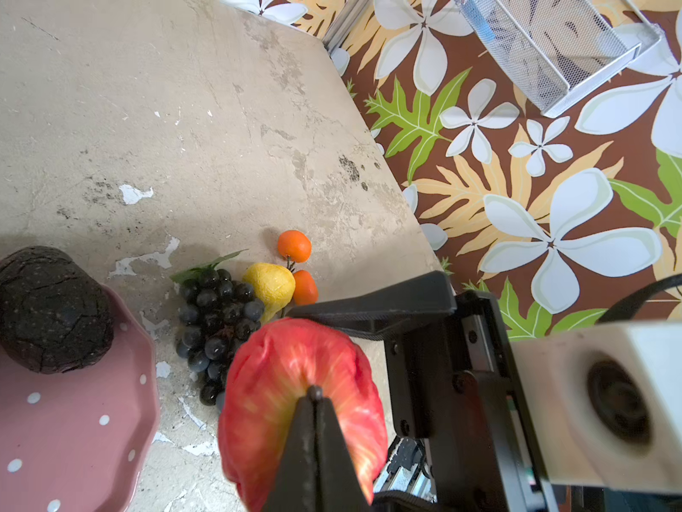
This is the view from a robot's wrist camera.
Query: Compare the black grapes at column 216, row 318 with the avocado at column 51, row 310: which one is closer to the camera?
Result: avocado
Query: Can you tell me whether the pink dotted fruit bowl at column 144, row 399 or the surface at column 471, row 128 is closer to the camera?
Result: pink dotted fruit bowl at column 144, row 399
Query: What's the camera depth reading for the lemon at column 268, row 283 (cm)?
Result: 28.2
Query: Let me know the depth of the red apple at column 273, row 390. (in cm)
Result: 9.5
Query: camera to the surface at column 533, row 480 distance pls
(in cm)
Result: 12.0
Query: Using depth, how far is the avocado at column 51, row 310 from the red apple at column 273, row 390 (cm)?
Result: 15.6
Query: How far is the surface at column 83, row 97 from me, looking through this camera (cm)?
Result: 26.6
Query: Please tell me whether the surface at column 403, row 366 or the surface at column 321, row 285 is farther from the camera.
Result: surface at column 321, row 285
